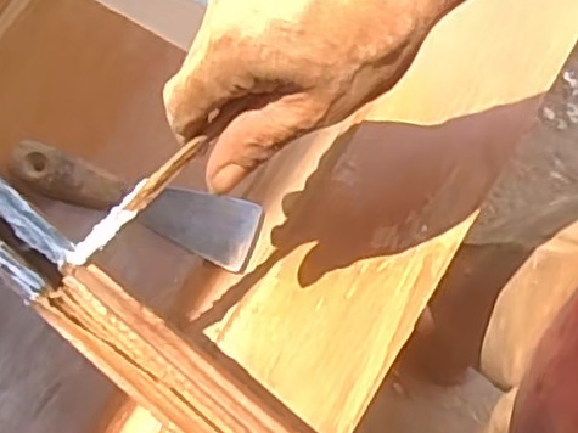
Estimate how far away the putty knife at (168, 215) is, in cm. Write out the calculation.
Opposite edges: (8, 169), (258, 238)
Real size parallel to the image plane ~ 17.0 cm
Size in the image = sqrt((258 - 8)**2 + (238 - 169)**2) = 259 px
Focal length ~ 800 px
Distance from the camera = focal length * real size / size in the image = 800 * 17.0 / 259 = 52.5 cm
